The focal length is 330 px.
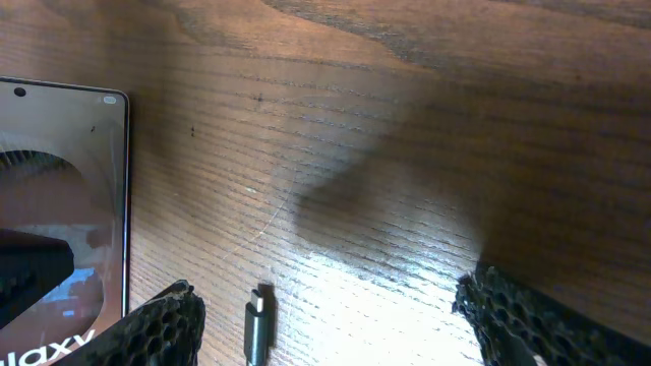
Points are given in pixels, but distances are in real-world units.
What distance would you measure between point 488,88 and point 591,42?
23 millimetres

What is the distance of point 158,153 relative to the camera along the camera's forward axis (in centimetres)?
15.4

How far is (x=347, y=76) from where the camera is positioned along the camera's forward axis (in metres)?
0.106

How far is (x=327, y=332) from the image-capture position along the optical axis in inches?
4.89

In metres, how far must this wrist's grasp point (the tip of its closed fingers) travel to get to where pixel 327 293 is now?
0.028

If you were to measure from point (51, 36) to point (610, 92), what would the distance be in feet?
0.815

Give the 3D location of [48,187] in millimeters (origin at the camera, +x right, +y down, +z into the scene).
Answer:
(-122, 3, 145)

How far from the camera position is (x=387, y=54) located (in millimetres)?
100

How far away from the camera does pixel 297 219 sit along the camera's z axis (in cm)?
12.3

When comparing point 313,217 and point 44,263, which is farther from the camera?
point 44,263

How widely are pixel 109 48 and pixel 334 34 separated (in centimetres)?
12.2

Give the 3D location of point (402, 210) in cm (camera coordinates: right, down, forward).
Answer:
(2.5, 0.9, 10.4)

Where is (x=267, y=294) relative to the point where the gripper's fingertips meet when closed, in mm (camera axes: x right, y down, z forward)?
(-23, 12, 41)

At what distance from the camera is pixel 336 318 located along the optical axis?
0.398 ft

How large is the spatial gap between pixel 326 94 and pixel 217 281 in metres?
0.096

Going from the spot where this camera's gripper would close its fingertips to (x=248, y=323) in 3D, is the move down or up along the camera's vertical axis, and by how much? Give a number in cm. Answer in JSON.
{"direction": "down", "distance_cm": 2.4}

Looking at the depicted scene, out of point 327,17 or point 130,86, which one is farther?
point 130,86

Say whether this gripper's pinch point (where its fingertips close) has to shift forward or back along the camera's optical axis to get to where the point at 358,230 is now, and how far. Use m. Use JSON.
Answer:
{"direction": "forward", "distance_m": 0.018}

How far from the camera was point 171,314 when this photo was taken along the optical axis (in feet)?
0.266

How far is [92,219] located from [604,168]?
19.8cm

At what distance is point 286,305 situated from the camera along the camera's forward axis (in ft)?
0.431

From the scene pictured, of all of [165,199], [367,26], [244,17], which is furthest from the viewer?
[165,199]

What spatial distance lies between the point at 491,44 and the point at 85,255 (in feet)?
0.626

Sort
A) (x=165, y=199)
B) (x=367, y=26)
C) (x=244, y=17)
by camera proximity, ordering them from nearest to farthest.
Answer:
(x=367, y=26) < (x=244, y=17) < (x=165, y=199)

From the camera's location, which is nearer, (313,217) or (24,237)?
(313,217)

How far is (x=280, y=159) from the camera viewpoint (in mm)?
123

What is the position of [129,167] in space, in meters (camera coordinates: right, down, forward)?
(-0.097, -0.007, 0.165)
